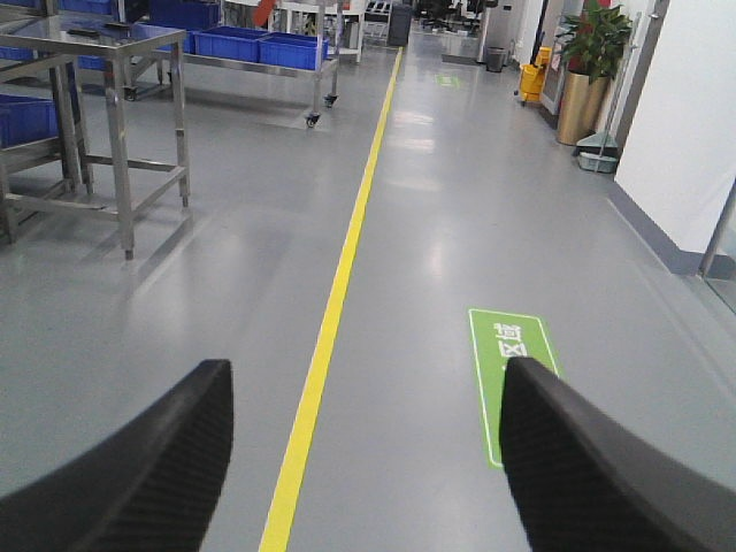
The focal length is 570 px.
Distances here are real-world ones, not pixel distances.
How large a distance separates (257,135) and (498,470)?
9.813 ft

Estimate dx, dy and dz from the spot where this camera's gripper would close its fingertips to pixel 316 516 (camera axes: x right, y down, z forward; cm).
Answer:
(-11.1, 53.3, 112.0)

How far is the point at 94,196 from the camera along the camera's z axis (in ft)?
8.87

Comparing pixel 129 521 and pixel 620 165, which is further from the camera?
pixel 620 165

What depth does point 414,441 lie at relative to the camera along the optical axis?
4.973 feet

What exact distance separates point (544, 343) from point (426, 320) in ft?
1.38

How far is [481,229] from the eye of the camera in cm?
285.6

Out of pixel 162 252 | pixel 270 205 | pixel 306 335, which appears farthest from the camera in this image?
pixel 270 205

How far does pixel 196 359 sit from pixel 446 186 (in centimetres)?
206.5

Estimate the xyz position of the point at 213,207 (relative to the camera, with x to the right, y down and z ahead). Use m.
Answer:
(-0.743, -0.240, 2.739)

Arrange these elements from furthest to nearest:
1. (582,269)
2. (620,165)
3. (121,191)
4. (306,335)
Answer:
1. (620,165)
2. (582,269)
3. (121,191)
4. (306,335)

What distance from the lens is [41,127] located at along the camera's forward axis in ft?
8.39

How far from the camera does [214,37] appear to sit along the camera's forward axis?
13.464ft

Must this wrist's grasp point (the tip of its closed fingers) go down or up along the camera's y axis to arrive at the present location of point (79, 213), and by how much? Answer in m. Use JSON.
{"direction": "up", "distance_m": 0.196}

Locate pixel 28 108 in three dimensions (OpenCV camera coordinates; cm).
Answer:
(-146.7, -64.4, 247.5)

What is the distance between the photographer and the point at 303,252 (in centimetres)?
241.6

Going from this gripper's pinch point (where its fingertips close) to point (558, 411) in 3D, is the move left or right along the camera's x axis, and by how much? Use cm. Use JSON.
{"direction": "right", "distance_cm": 3.1}

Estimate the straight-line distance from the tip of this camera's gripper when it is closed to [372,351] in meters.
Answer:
1.75

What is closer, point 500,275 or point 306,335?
point 306,335

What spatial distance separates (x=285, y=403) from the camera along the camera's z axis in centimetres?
158.9

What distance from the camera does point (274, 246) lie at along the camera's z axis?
2441 mm

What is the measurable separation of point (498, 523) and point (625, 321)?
3.985 ft

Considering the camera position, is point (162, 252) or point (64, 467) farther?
point (162, 252)

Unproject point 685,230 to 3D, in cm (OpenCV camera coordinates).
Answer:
(144.9, -12.3, 261.5)

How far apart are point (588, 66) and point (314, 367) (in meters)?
3.65

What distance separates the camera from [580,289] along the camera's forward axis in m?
2.40

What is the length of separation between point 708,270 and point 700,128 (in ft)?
2.12
